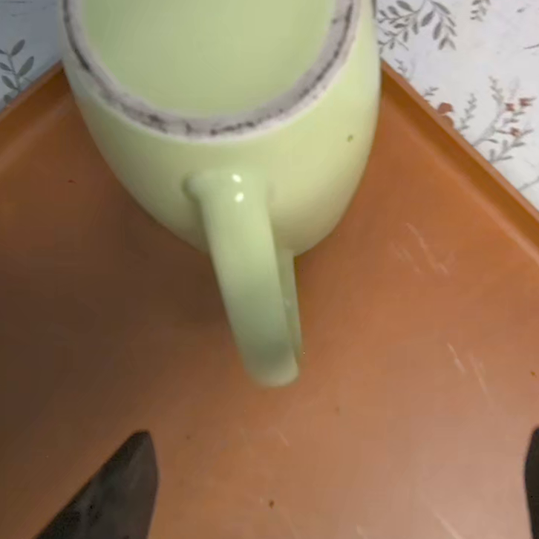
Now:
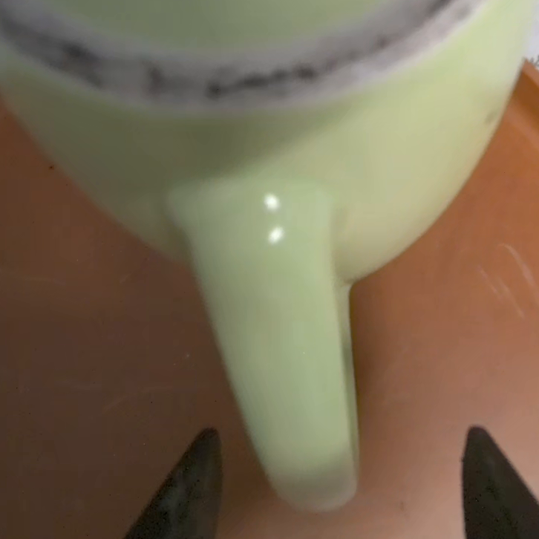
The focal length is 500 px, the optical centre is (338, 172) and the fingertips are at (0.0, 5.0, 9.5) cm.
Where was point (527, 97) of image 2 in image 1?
[419, 120]
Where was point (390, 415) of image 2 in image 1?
[327, 346]
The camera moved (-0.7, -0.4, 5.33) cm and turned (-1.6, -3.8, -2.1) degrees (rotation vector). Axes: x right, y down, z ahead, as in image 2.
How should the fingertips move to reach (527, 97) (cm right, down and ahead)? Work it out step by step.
Same point in image 1: (419, 120)
Lens distortion: small
With the camera's turn undone = (419, 120) rotated by (1.6, 3.8, 2.1) degrees = (456, 109)
Parallax in x = 456 - 527 = -71 px
Pixels from centre = 456 - 338 = 118 px
Depth = (focal length · move right - pixels from centre · move ahead) / parallax = (500 · (-0.7) - 118 · 5.33) / (-71) = (-350 - 628.94) / (-71) = -978.94 / (-71) = 13.8 cm
Right of the camera ≈ 5.2 cm
Down from the camera ≈ -1.9 cm
Offset = (right, down, depth) - fingertips = (5.2, -1.9, 13.8) - (0.0, 5.0, 9.5) = (5.2, -6.9, 4.3) cm
Would the fingertips close on that exact spot? no
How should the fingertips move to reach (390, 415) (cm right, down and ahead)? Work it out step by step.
Same point in image 1: (327, 346)
Lens distortion: small
With the camera's turn undone = (327, 346) rotated by (1.6, 3.8, 2.1) degrees = (354, 331)
Parallax in y = 331 - 415 = -84 px
Pixels from centre = 331 - 172 = 159 px
Depth = (focal length · move down - pixels from centre · move ahead) / parallax = (500 · (-0.4) - 159 · 5.33) / (-84) = (-200 - 847.47) / (-84) = -1047.47 / (-84) = 12.5 cm
Right of the camera ≈ 1.3 cm
Down from the camera ≈ 5.7 cm
Offset = (right, down, depth) - fingertips = (1.3, 5.7, 12.5) - (0.0, 5.0, 9.5) = (1.3, 0.7, 3.0) cm
Would the fingertips close on that exact spot? no
